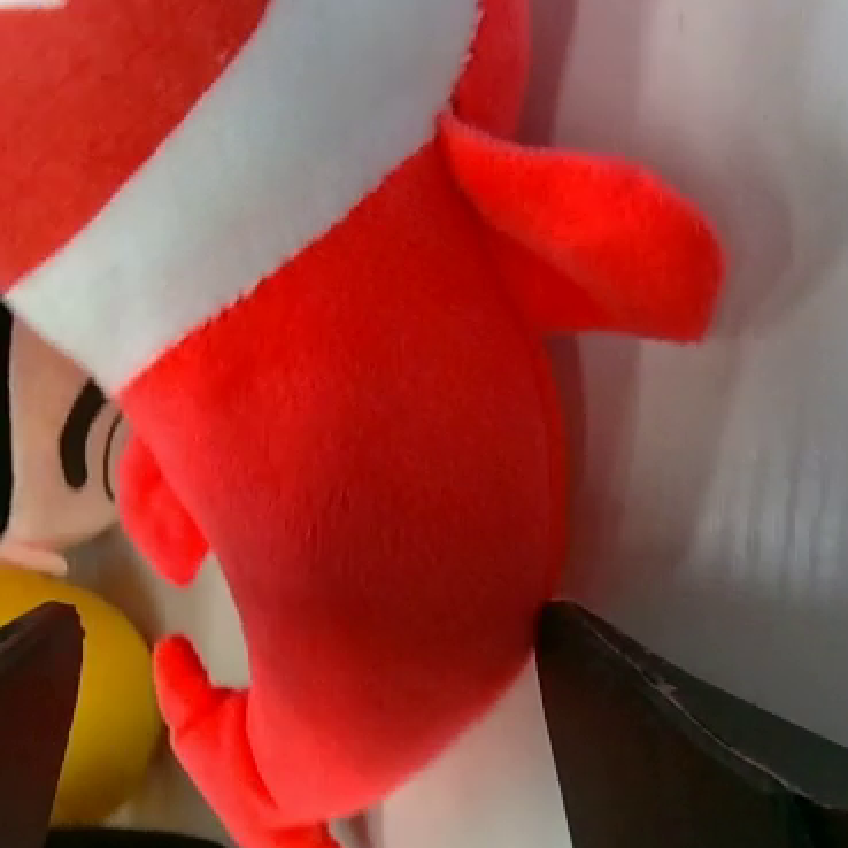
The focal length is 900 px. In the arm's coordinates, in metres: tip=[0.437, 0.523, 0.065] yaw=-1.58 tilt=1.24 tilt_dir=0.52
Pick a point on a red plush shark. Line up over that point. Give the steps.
Red plush shark: pixel (221, 159)
Going straight down, the gripper lands at: (308, 616)
Error right in the image ≈ 0.025 m (measured in the arm's xy plane; from this camera angle, the point appears left of the landing spot)
Error up in the image ≈ 0.060 m
Image right, in the arm's axes = (cos(yaw), sin(yaw)) = (cos(-1.58), sin(-1.58)) = (-0.009, -1.000)
Image up, in the arm's axes = (-sin(yaw), cos(yaw)) = (1.000, -0.009)
Move = error right × image right + error up × image up = 0.025 × (-0.009, -1.000) + 0.060 × (1.000, -0.009) = (0.060, -0.026) m
New position = tip + move = (0.437, 0.523) + (0.060, -0.026) = (0.497, 0.497) m
Distance to move = √(0.060² + (-0.026)²) = 0.065 m
Lined up already (within 0.02 m)? 0.065 ≥ 0.02, so no
